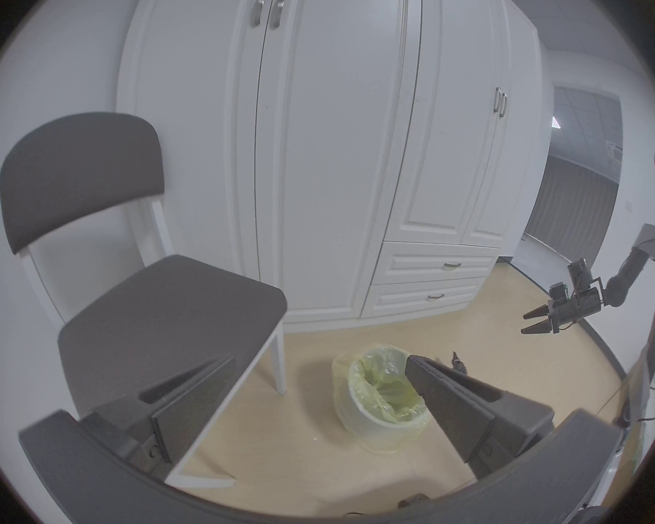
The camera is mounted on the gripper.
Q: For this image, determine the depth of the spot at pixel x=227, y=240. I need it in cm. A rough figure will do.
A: 50 centimeters
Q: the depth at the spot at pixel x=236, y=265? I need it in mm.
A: 546 millimeters
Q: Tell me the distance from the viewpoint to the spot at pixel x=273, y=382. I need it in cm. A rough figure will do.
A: 58 centimeters
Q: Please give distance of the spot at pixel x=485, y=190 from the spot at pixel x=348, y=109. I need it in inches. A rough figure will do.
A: 25 inches
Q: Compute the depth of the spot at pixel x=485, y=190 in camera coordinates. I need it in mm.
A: 606 millimeters
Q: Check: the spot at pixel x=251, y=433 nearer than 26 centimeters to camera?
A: nope
